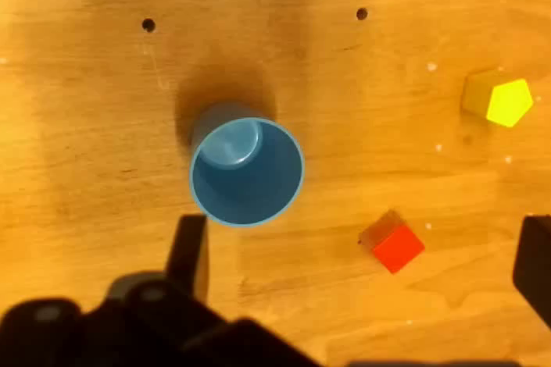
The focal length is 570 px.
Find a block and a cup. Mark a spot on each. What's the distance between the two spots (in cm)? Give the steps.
Block: pixel (497, 92), depth ≈ 46.9 cm
Cup: pixel (247, 162), depth ≈ 48.0 cm
Offset in the image plane ≈ 21.3 cm
Depth offset = 48.0 - 46.9 = 1.1 cm
Straight-line distance = √(offset in the image plane² + depth offset²) = √(21.3² + 1.1²) = 21.3 cm
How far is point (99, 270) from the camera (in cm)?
48.6
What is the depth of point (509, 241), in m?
0.571
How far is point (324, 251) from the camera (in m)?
0.530
